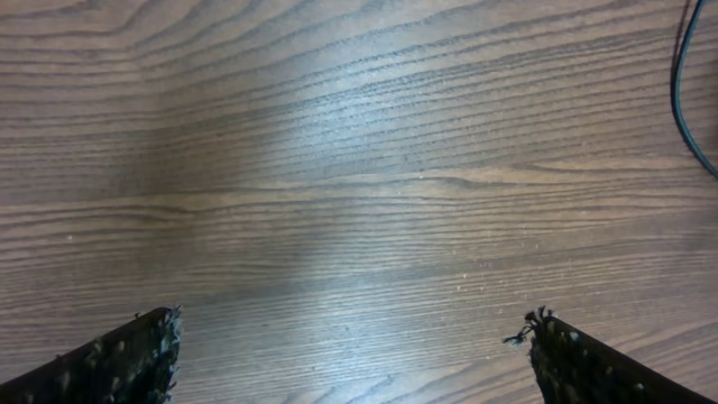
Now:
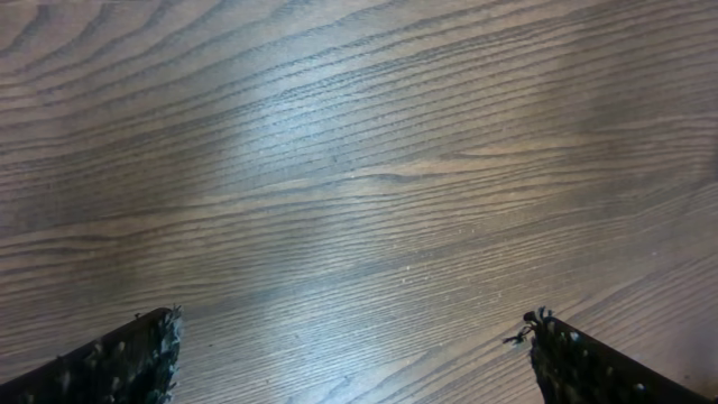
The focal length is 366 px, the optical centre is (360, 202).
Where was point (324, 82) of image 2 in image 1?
[405, 79]
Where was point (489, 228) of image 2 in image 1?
[554, 245]
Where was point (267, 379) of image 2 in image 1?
[313, 366]
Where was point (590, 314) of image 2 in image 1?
[654, 351]
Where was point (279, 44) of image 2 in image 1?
[366, 38]
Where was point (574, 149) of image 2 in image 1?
[659, 172]
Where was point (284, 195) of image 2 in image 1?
[352, 188]
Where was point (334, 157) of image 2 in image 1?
[405, 156]
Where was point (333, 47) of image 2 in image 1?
[418, 45]
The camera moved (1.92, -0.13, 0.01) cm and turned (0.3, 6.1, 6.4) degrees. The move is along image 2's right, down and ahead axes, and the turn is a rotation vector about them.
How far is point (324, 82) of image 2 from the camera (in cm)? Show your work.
Same point in image 1: (405, 79)
Lens distortion: small
With the camera's turn undone = (405, 79) rotated by (-0.3, -6.1, -6.4) degrees = (352, 80)
Disparity in x = 352 - 324 = 28 px
Pixels from centre = 352 - 360 = -8 px
Depth = (focal length * move right - pixels from centre * move ahead) / disparity = (366 * 1.92 - (-8) * 0.01) / 28 = (702.72 - (-0.08)) / 28 = 702.8 / 28 = 25.1 cm
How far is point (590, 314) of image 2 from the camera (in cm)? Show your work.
Same point in image 1: (654, 351)
Lens distortion: small
With the camera's turn undone = (654, 351) rotated by (-0.3, -6.1, -6.4) degrees = (609, 313)
Disparity in x = 609 - 590 = 19 px
Pixels from centre = 609 - 360 = 249 px
Depth = (focal length * move right - pixels from centre * move ahead) / disparity = (366 * 1.92 - 249 * 0.01) / 19 = (702.72 - 2.49) / 19 = 700.23 / 19 = 36.9 cm
